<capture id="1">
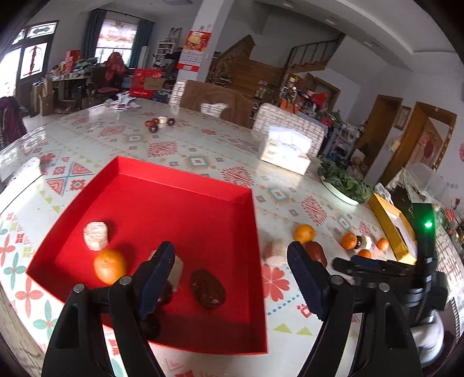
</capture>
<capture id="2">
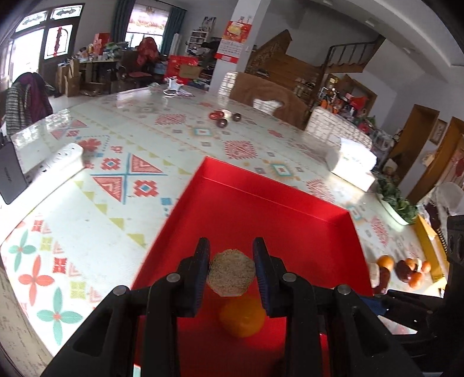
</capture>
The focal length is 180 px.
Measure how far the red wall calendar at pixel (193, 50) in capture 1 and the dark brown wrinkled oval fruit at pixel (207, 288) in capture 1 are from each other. That's roughly 2844 mm.
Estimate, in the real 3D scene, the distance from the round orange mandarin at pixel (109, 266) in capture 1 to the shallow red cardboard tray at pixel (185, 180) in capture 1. That's roughly 181 mm.
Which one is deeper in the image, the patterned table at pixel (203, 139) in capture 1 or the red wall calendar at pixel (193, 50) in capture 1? The red wall calendar.
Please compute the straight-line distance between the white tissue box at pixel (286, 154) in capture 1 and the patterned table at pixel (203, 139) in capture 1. 236 mm or so.
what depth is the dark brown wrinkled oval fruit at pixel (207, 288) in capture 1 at I'd estimate 151 mm.
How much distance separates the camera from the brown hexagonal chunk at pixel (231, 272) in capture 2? Around 103 mm.
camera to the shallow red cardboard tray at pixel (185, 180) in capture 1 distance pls I'd estimate 277 mm.
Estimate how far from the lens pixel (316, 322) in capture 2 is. Maybe 47 mm.
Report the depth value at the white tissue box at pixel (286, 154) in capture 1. Roughly 462 mm.
